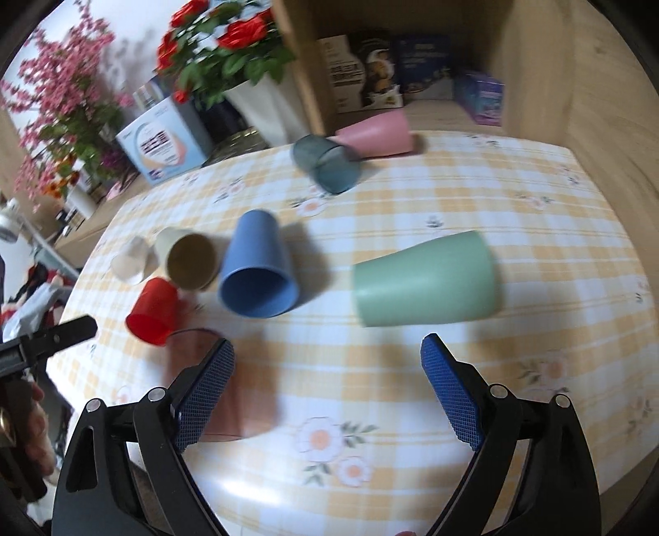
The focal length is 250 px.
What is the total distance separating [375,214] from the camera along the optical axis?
0.300 metres

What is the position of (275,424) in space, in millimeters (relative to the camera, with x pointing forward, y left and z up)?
(189, 43, -129)

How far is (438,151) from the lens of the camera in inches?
13.95

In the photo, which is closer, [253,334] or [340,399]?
[340,399]

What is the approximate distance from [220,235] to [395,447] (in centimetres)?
34.4

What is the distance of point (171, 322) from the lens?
247mm

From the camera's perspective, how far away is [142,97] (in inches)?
19.93

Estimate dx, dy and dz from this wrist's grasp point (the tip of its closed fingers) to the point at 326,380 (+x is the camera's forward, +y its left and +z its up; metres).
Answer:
(0.073, 0.000, -0.053)

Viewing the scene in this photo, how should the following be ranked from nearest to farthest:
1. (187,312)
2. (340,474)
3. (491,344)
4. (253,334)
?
(340,474) → (491,344) → (253,334) → (187,312)

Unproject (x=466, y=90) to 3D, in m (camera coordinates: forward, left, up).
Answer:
(0.427, -0.346, 0.445)

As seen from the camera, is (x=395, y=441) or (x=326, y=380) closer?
(x=395, y=441)

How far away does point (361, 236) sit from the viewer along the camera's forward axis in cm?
28.5

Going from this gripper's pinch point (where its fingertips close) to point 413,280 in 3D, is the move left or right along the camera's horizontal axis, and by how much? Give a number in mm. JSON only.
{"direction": "right", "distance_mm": 61}

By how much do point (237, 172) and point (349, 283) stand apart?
361mm

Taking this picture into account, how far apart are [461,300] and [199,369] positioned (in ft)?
0.539

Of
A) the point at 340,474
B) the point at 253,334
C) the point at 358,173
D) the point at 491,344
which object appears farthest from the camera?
the point at 358,173

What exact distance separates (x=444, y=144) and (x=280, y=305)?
1.235 ft

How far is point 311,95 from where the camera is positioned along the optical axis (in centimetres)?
37.8

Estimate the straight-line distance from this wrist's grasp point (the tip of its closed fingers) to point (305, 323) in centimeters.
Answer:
11.2

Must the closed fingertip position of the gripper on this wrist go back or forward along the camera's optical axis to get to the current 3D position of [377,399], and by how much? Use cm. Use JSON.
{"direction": "forward", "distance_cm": 5.4}

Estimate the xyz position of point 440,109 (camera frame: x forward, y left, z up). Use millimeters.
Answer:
(505, -297, 422)

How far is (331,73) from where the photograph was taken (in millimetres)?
486

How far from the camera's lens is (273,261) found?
0.211 m

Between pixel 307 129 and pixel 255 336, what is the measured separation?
0.445 m

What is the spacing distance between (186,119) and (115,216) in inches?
15.06

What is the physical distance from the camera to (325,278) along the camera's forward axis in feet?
0.863

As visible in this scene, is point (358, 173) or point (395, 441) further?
point (358, 173)
